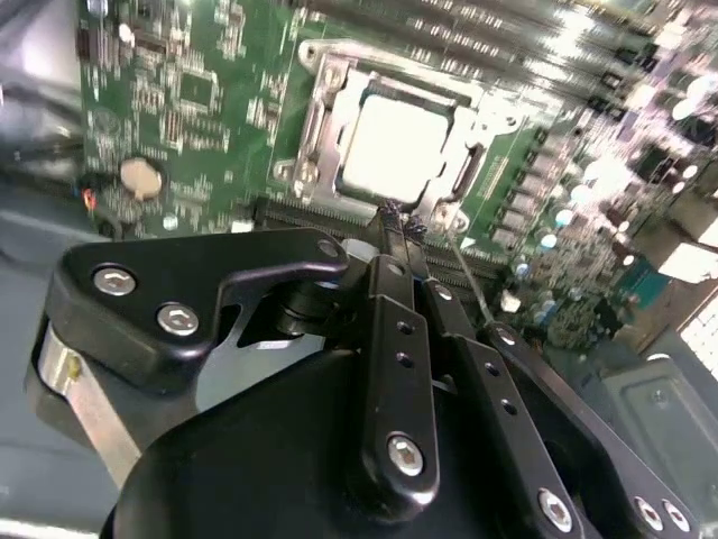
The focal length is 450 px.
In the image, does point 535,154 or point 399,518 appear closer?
point 399,518

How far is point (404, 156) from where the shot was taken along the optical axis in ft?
0.669

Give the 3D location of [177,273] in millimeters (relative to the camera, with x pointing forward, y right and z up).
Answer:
(79, -32, -1)

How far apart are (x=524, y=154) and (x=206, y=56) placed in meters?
0.150

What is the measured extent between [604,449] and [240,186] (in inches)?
7.48

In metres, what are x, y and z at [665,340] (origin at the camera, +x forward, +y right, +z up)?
(0.226, 0.158, -0.038)

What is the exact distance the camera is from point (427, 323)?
112mm

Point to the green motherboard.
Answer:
[181, 101]

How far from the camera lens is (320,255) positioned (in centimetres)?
10.8

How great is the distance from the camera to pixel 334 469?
2.51 inches

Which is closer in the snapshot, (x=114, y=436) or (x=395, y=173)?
(x=114, y=436)

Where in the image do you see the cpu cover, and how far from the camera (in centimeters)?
[327,107], 19.6 centimeters

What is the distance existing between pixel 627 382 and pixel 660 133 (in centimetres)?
11.9

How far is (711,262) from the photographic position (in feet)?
0.673

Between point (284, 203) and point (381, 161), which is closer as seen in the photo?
point (381, 161)

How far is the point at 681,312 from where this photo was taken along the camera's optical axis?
22.1 cm

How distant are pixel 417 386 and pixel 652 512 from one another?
4.7 centimetres

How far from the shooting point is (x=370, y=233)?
157 mm

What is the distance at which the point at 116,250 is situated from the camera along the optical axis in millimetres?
76
